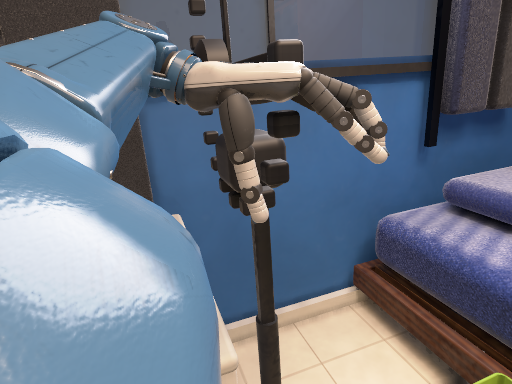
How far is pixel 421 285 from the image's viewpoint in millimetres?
1353

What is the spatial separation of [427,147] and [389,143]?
260 millimetres

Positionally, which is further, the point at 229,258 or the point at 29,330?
the point at 229,258

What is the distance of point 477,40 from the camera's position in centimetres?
146.5

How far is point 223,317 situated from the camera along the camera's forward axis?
1.575m

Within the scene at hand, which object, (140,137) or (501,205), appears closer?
(140,137)

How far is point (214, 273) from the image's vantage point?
149.3 cm

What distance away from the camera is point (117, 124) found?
0.674 feet

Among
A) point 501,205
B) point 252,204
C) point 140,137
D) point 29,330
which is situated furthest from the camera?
point 501,205

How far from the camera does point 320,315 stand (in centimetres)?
167.7

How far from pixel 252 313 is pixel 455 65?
151.7 cm

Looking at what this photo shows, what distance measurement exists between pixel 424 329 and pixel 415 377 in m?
0.194

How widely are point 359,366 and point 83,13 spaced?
1.648 metres

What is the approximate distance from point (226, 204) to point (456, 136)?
4.371 feet

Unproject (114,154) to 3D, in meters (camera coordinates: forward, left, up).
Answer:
(0.136, 0.059, 0.016)

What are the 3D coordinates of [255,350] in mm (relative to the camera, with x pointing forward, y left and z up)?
(1484, 2, -724)

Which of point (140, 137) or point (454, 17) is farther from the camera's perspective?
point (454, 17)

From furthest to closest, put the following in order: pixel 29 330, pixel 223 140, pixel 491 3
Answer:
1. pixel 491 3
2. pixel 223 140
3. pixel 29 330

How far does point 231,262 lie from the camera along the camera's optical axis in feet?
4.947

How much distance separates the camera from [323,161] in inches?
60.33

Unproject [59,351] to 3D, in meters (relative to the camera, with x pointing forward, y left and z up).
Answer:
(0.021, 0.013, -0.010)

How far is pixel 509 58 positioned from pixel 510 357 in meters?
1.336

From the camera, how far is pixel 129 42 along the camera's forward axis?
297 mm
